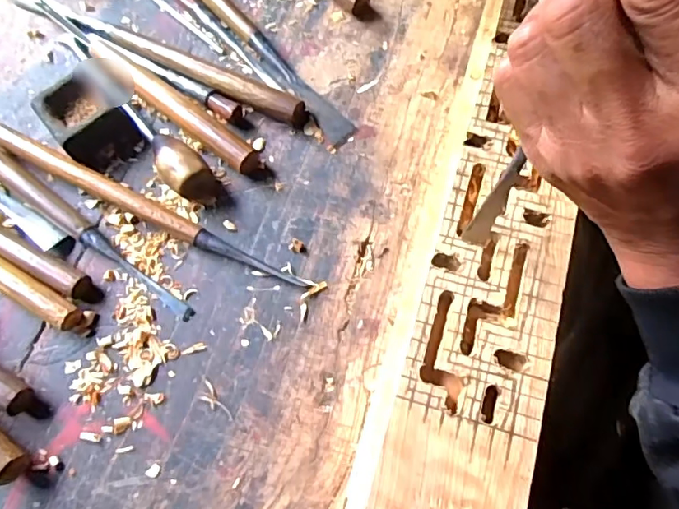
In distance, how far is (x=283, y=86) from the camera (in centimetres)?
37.3

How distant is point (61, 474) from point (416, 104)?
311mm

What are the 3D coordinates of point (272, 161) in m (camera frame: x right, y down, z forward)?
(-0.045, -0.063, 0.353)

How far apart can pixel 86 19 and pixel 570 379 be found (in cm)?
46.5

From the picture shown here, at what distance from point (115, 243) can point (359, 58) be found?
21.2cm

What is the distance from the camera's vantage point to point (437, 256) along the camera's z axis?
0.949ft

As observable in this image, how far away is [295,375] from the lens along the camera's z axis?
0.30 meters

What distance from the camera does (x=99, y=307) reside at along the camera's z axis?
32.8 centimetres

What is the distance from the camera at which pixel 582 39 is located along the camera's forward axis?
163mm

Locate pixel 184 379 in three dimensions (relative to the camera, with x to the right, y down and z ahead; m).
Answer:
(-0.089, 0.072, 0.308)

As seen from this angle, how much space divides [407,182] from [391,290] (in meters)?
0.07

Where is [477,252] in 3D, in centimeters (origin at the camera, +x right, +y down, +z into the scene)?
(7.7, -0.1, 28.9)

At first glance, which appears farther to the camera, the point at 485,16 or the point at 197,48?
the point at 197,48

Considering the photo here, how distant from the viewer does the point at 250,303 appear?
0.32 meters

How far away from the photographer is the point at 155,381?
1.011 feet

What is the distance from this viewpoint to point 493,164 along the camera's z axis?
12.07 inches

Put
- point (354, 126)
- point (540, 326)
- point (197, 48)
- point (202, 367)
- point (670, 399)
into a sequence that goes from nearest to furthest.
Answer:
point (670, 399), point (540, 326), point (202, 367), point (354, 126), point (197, 48)

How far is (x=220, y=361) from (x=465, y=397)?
0.14m

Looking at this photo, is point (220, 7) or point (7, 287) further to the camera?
point (220, 7)

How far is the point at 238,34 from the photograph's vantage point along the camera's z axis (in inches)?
15.12

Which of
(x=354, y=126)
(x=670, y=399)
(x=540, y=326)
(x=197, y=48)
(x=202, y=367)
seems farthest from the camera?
(x=197, y=48)

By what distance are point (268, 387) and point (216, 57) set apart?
243 millimetres

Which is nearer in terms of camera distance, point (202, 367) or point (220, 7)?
point (202, 367)
